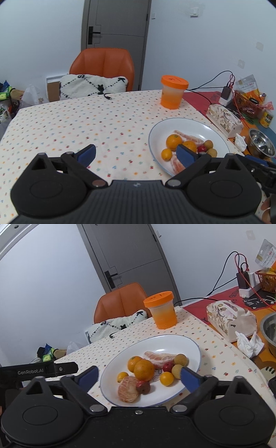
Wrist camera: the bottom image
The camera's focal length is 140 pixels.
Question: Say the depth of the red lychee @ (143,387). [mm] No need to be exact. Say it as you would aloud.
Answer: Two hundred thirty-seven millimetres

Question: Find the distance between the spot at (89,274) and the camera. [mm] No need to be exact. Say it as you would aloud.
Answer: One thousand five hundred eighty-three millimetres

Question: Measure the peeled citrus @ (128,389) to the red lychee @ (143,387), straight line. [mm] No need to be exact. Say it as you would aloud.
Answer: Twenty-nine millimetres

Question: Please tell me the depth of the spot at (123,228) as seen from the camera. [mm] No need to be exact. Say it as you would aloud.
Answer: One thousand four hundred four millimetres

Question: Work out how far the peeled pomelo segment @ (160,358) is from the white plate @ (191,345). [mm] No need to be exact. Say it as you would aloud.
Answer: Sixty-nine millimetres

